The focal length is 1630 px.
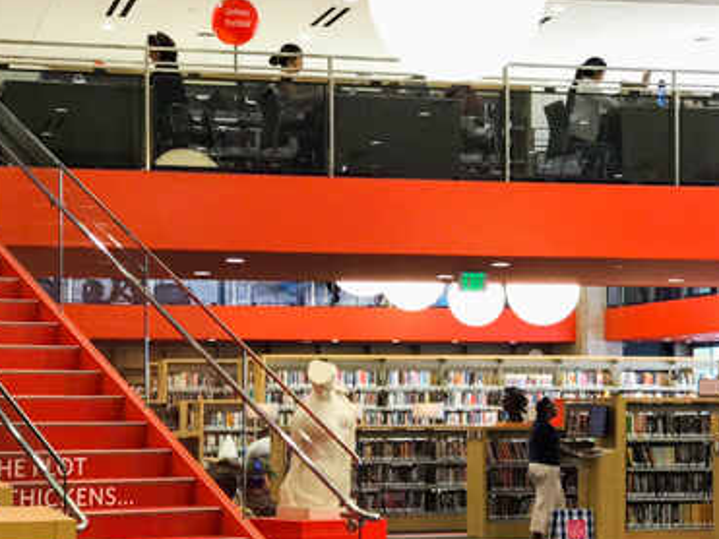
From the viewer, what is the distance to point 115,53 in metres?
22.4

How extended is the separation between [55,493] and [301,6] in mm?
11488

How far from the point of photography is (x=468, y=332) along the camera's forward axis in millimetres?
26081

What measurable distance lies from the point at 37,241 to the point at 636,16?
29.2ft

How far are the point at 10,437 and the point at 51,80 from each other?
4.88m

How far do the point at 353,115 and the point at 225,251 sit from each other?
1601 millimetres

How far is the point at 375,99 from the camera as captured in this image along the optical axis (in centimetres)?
1398

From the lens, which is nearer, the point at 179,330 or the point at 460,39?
the point at 460,39

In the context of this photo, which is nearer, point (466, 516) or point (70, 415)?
point (70, 415)

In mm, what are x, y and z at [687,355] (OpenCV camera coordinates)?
(5981, 1574, 29571)

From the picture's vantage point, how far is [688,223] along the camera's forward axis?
1443 centimetres

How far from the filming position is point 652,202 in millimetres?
14398

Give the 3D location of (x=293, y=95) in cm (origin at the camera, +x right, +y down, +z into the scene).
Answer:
(-55, -146, 1383)

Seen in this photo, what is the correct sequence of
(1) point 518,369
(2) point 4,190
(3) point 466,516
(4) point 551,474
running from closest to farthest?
(2) point 4,190
(4) point 551,474
(3) point 466,516
(1) point 518,369

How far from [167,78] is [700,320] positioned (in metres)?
14.3

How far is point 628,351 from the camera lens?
2911cm

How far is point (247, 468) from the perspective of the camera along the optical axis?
1143 cm

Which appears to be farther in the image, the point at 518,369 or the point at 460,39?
the point at 518,369

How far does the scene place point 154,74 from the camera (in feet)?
44.6

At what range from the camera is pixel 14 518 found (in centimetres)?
351

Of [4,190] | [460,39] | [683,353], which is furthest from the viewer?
[683,353]

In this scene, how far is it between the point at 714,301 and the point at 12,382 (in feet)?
55.2

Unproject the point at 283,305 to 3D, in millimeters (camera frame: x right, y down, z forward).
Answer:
(-1185, 566, 25564)
